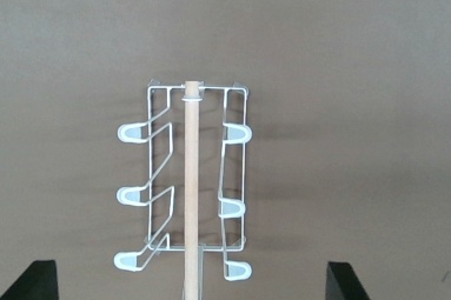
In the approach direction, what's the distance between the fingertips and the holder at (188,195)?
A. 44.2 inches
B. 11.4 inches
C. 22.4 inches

B

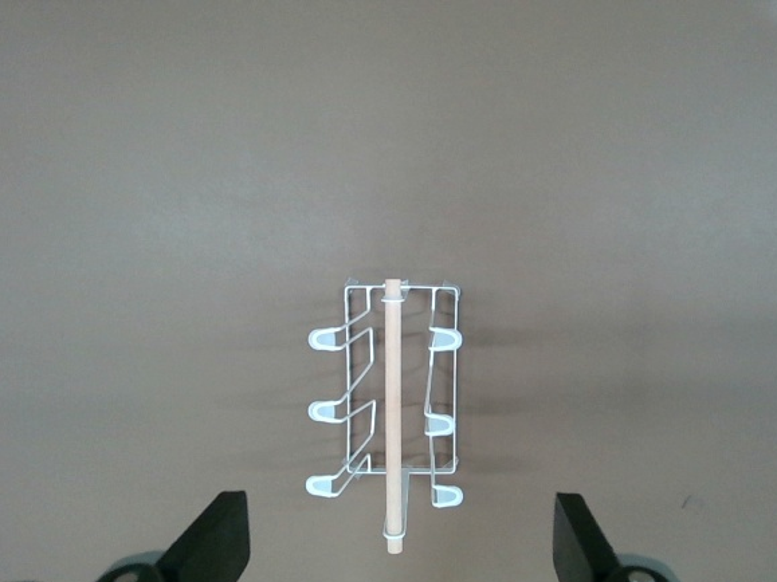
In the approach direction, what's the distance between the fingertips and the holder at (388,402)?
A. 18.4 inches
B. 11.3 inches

B

